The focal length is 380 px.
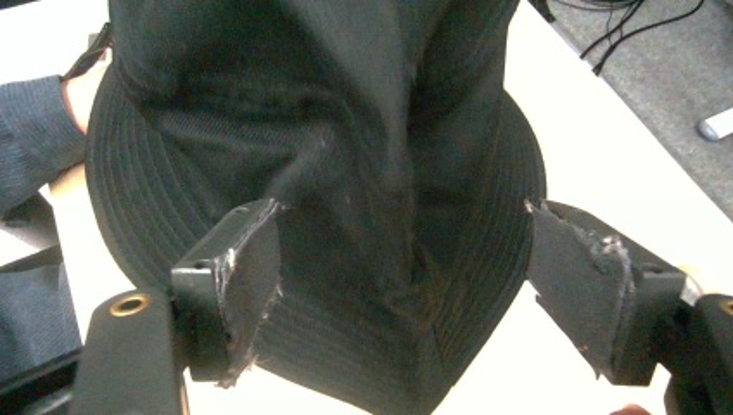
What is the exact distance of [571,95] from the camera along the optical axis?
0.435 metres

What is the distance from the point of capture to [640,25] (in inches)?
52.31

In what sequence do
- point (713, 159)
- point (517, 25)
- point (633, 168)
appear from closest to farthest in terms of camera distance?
point (633, 168) → point (517, 25) → point (713, 159)

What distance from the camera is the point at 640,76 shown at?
4.058 ft

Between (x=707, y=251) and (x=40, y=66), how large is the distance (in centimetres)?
127.8

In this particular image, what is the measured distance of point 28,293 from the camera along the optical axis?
363mm

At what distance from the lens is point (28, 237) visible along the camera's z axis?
49.7 cm

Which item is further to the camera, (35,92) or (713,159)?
(713,159)

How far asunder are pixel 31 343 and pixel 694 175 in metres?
1.501

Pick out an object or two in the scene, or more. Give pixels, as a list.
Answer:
- hat (329, 173)

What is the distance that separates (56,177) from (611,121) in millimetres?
588

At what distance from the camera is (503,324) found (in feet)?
1.098

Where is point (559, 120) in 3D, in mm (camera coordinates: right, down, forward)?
(218, -98, 422)

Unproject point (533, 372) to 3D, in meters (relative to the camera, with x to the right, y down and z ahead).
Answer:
(0.144, 0.143, 0.322)

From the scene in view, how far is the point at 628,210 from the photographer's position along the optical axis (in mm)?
383

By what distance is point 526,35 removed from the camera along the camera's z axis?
468 millimetres

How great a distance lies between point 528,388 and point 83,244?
428 mm

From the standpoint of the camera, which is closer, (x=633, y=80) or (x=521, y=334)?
(x=521, y=334)
